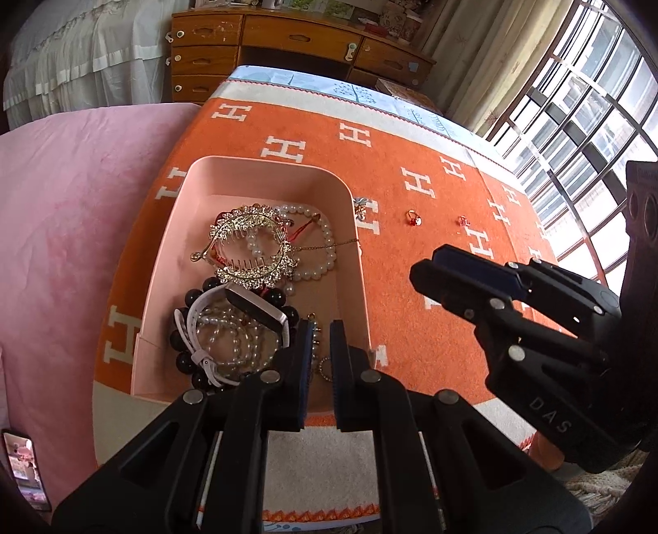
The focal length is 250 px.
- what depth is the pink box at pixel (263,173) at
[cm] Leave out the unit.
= 19.7
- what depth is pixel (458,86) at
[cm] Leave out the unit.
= 73.7
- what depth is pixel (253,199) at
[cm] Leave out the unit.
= 22.0
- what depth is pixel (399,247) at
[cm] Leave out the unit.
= 24.1
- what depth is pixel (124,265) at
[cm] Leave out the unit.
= 16.0
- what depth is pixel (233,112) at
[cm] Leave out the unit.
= 28.8
